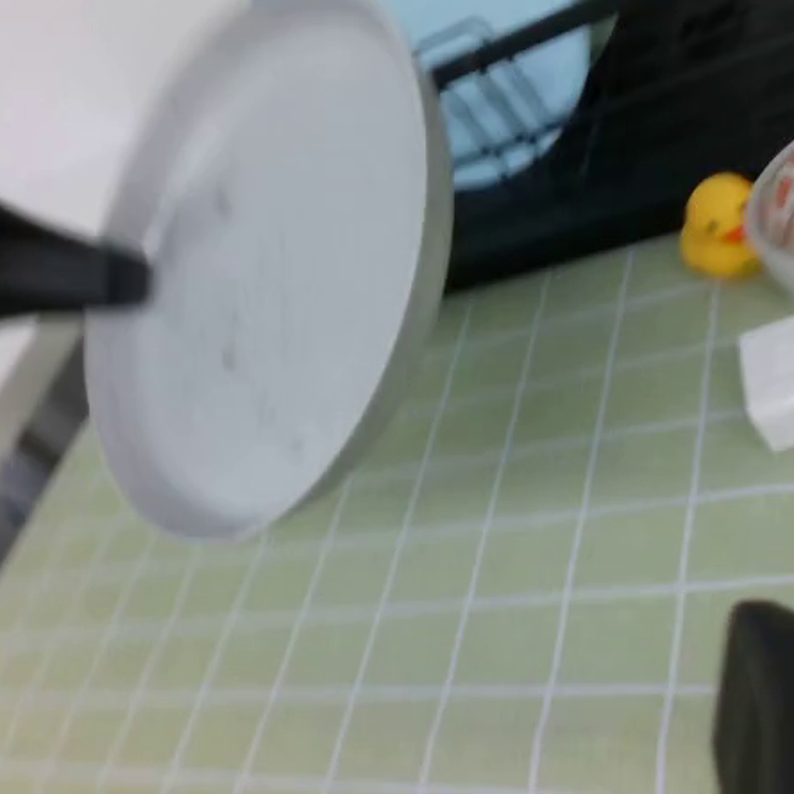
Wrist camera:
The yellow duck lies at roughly 18 in from the camera.
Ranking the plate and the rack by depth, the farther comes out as the rack.
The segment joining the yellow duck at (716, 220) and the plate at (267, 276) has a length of 8 in.
